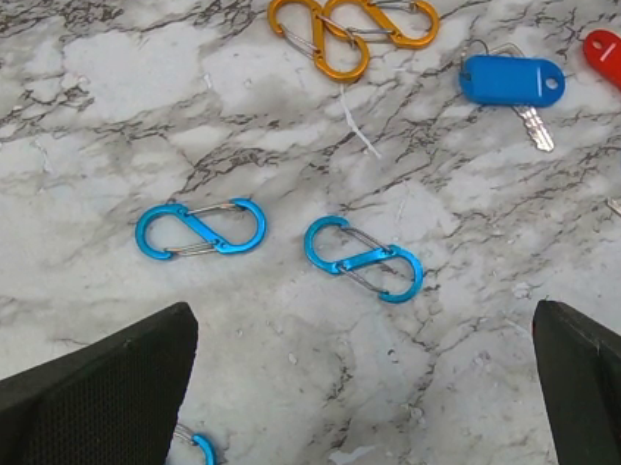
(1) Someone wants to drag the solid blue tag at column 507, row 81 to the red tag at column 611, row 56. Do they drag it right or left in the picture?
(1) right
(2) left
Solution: 1
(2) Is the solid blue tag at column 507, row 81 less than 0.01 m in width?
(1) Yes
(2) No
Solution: 2
